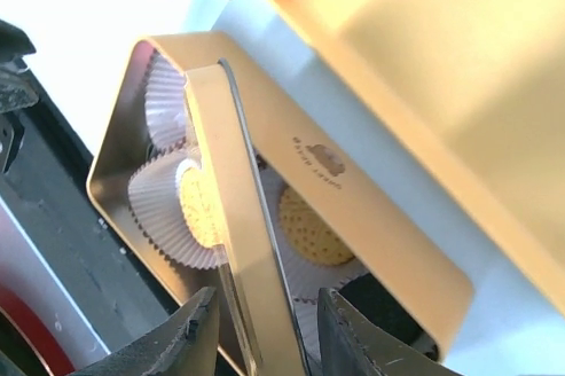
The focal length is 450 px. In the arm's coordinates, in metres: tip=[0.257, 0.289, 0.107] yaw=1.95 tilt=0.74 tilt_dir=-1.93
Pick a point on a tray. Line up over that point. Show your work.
Tray: at (499, 77)
Spot straight below the gripper: (372, 214)
Error right in the image ~ 0.046 m
Error up in the image ~ 0.064 m
Image right, in the arm's axes = (cos(yaw), sin(yaw)) = (cos(1.95), sin(1.95)) = (-0.370, 0.929)
Image up, in the arm's axes = (-sin(yaw), cos(yaw)) = (-0.929, -0.370)
Move = error right * image right + error up * image up = 0.046 * (-0.370, 0.929) + 0.064 * (-0.929, -0.370) = (-0.076, 0.019) m
Target = tip + move = (0.257, 0.289) + (-0.076, 0.019) = (0.181, 0.308) m
Distance to move = sqrt((-0.076)**2 + 0.019**2) = 0.078 m
Lined up before the move (within 0.02 m)? 0.078 >= 0.02, so no
